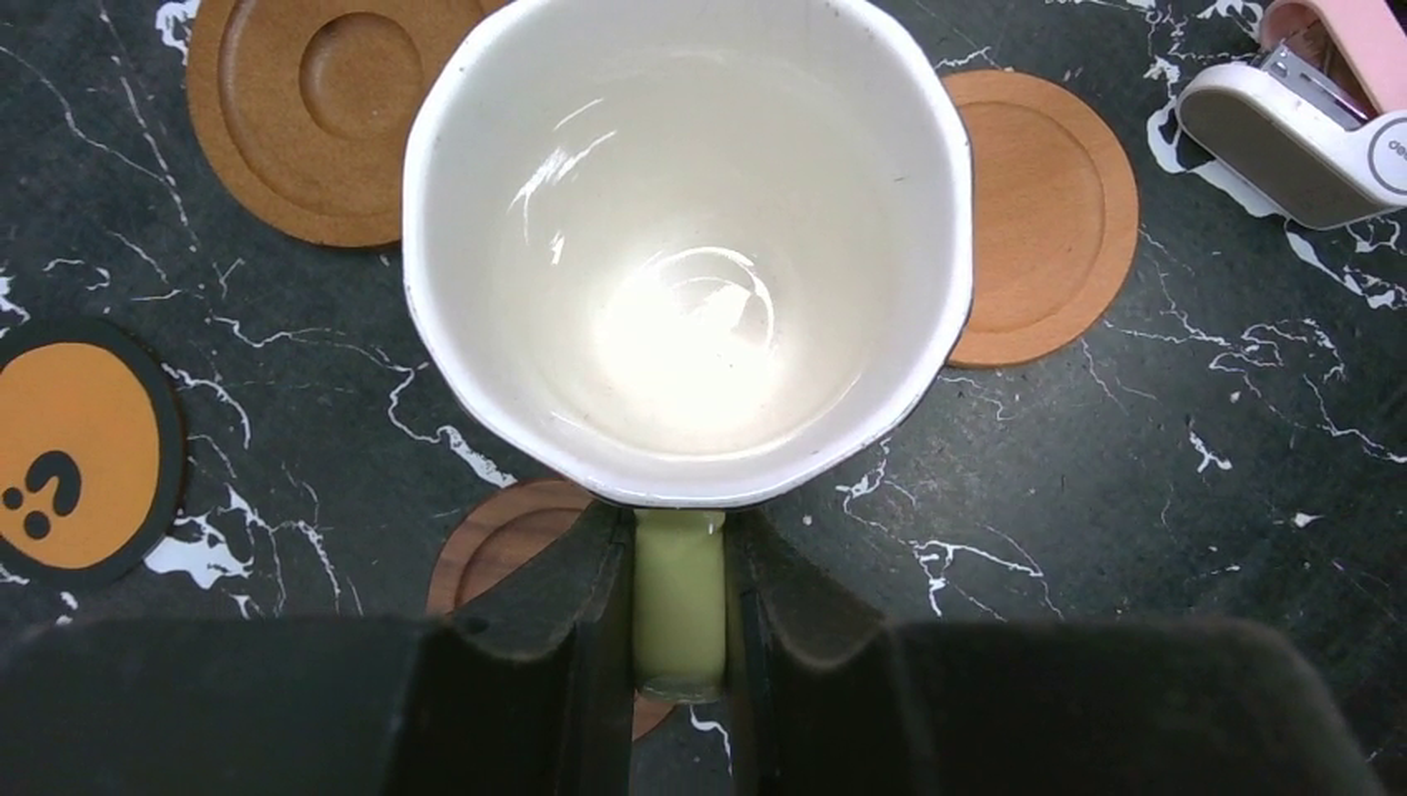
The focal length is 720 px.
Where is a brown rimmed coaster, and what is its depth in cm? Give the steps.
Position in the image: (1057, 191)
Opposite edges: (1038, 78), (1046, 354)
Span in pixels = √((1046 - 1038)² + (354 - 78)²) = 276 px
True span ≈ 8.3 cm
Depth = focal length · true span / span in pixels = 720 · 8.3 / 276 = 21.7 cm
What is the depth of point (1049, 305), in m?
0.215
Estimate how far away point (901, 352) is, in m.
0.102
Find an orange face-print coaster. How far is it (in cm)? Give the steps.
Position in the image: (90, 422)
Opposite edges: (92, 320), (92, 586)
Span in pixels = 586 - 320 = 266 px
True span ≈ 8.9 cm
Depth = focal length · true span / span in pixels = 720 · 8.9 / 266 = 24.1 cm
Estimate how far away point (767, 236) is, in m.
0.120
